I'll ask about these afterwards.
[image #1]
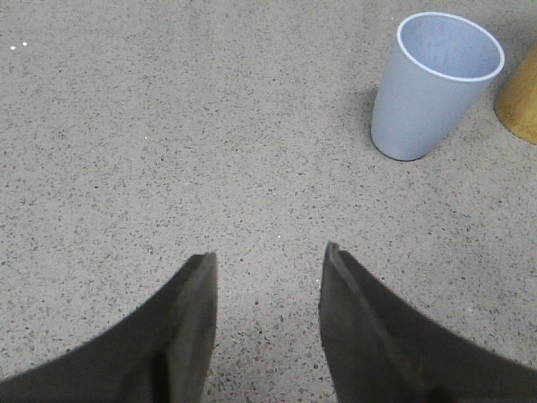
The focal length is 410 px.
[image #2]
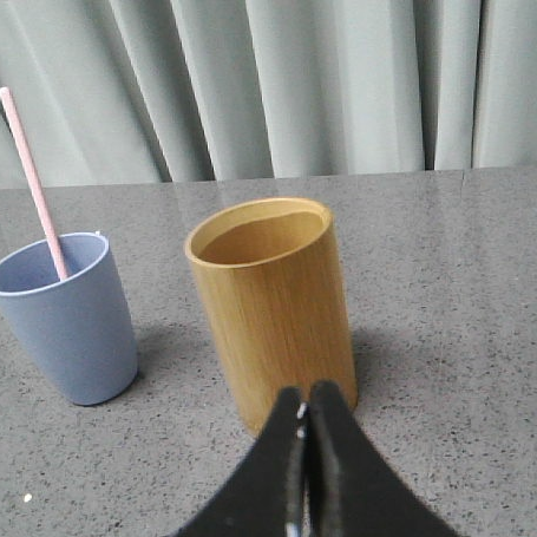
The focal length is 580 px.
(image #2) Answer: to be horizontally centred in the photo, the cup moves right.
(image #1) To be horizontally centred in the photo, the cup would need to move left.
